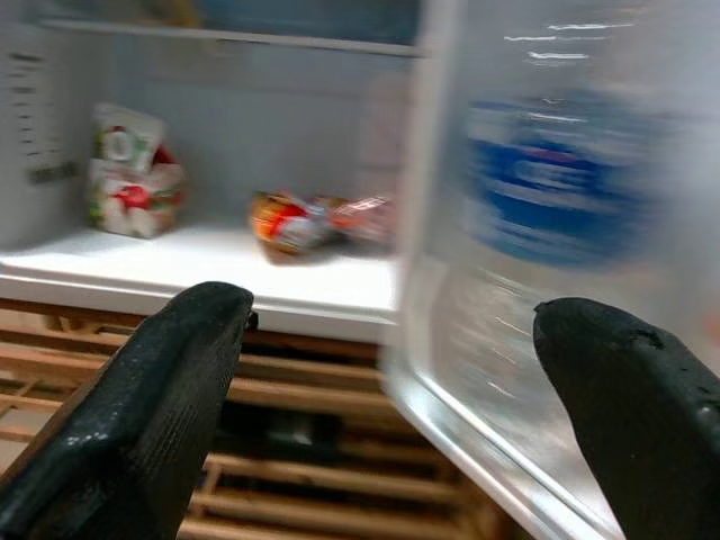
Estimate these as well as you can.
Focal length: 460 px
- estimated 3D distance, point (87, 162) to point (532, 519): 48.3 centimeters.
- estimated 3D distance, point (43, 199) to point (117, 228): 6.4 centimeters.
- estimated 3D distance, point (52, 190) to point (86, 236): 5.2 centimeters.
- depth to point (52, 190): 41.4 centimeters.
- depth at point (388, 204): 42.1 centimeters.
